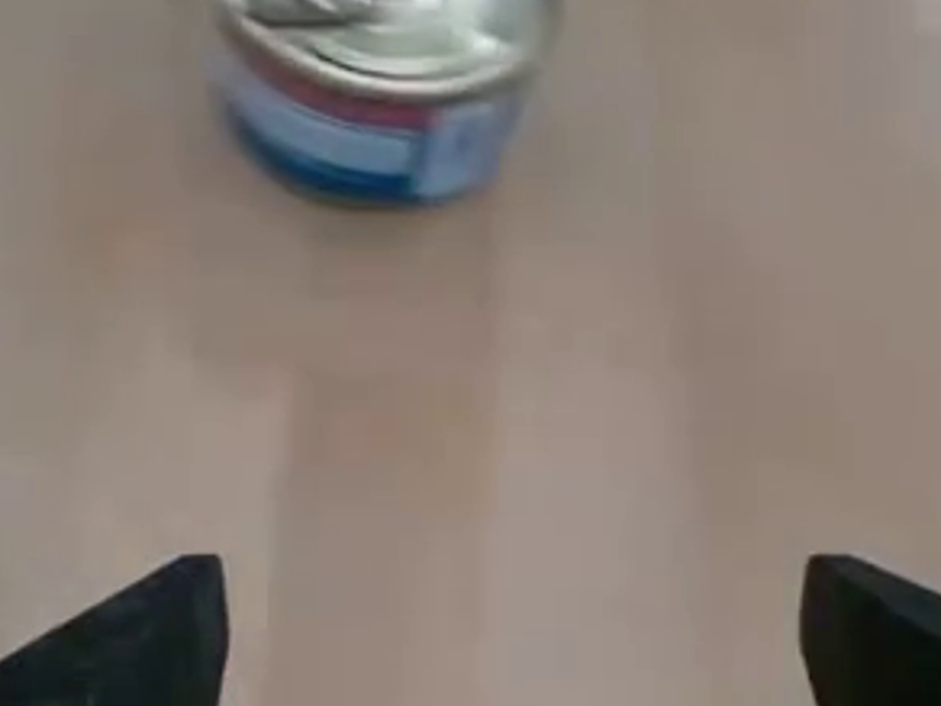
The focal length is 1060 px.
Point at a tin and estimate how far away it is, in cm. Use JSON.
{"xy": [375, 30], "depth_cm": 24.7}
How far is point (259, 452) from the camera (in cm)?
23.4
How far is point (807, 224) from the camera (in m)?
0.297
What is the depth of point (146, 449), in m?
0.230
